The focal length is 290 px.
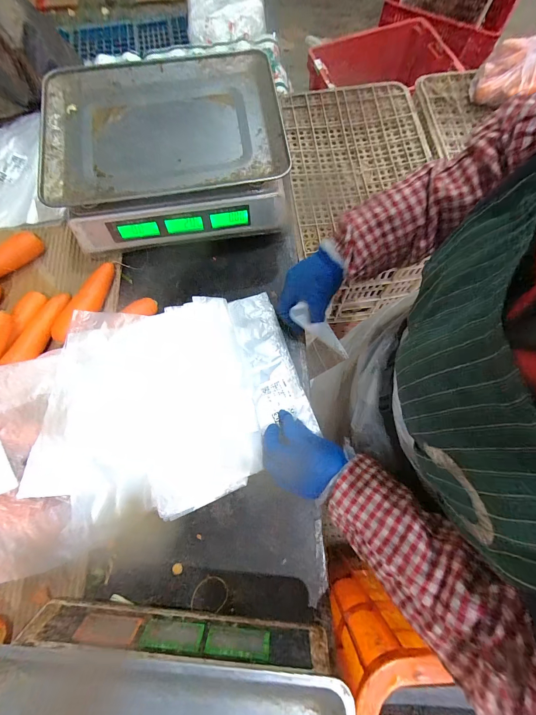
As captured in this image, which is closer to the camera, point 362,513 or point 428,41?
point 362,513

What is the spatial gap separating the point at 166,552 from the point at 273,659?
0.164 m

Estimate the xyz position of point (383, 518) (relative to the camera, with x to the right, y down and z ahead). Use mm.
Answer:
(115, 160, 291)

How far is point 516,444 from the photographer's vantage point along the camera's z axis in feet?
0.470

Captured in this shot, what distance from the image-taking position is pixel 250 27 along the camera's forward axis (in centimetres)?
105.0

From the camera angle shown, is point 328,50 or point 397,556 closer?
point 397,556

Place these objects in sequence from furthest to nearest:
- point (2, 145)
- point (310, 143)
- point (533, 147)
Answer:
point (310, 143)
point (2, 145)
point (533, 147)

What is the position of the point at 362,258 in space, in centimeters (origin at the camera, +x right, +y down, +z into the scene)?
(10.7, -11.2, 33.2)

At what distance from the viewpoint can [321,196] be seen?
77.6 cm

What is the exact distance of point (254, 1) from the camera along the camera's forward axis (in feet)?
3.323

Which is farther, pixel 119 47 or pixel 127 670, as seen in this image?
pixel 119 47

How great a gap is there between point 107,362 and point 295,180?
0.679 meters

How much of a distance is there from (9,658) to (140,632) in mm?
108

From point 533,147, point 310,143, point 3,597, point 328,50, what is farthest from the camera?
point 328,50

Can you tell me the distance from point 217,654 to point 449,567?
0.238 meters

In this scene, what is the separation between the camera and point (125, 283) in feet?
1.506

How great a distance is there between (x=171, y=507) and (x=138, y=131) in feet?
1.649

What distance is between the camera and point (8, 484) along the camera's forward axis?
0.313 metres

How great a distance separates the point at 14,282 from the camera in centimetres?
44.3

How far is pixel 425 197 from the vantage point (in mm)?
306

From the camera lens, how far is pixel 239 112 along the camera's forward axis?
16.38 inches

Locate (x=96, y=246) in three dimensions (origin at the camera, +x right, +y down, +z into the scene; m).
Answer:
(-0.251, -0.162, 0.428)

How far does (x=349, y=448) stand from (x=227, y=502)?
0.566ft
